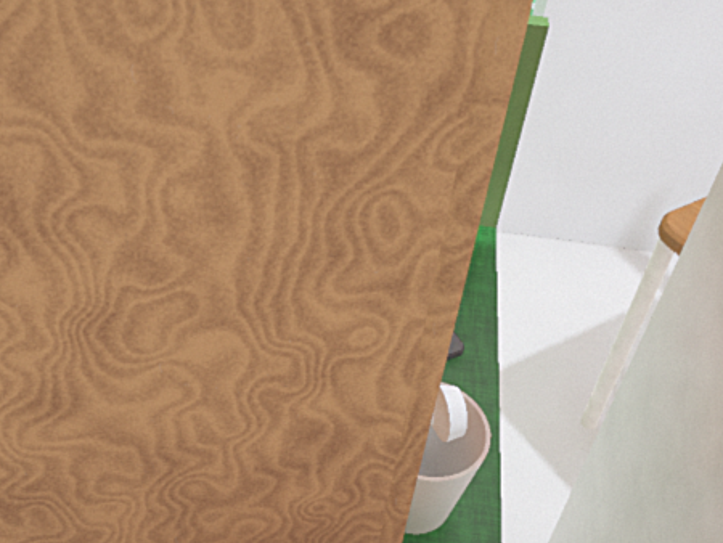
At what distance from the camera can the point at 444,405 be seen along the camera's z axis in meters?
0.42

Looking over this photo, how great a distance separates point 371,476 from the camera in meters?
0.40

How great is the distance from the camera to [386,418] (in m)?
0.37

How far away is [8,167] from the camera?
24.2 centimetres

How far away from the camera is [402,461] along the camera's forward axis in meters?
0.40

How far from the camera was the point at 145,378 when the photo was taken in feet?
1.03

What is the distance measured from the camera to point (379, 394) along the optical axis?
35.5 centimetres

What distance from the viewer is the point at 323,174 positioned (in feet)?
0.89

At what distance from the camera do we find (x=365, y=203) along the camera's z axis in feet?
0.93
